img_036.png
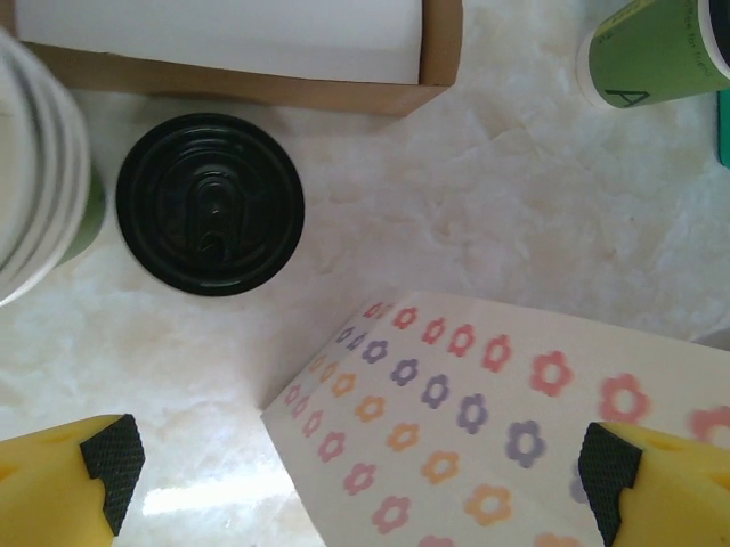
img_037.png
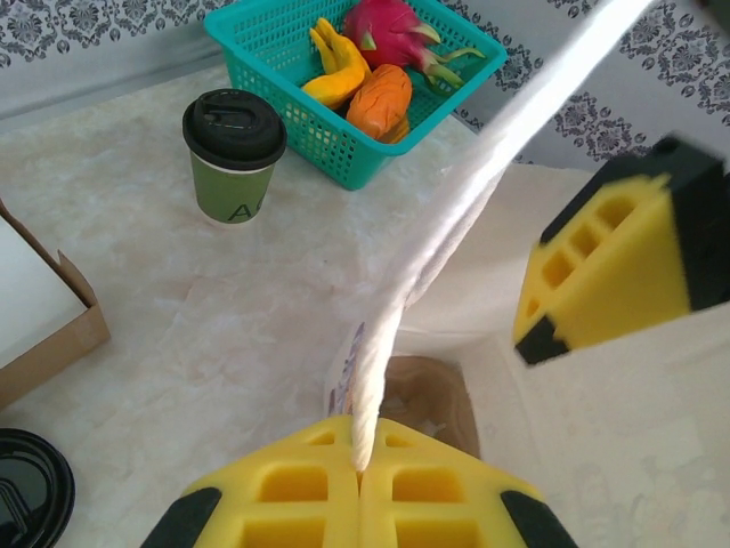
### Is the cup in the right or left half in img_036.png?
right

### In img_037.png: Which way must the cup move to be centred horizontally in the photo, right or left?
right

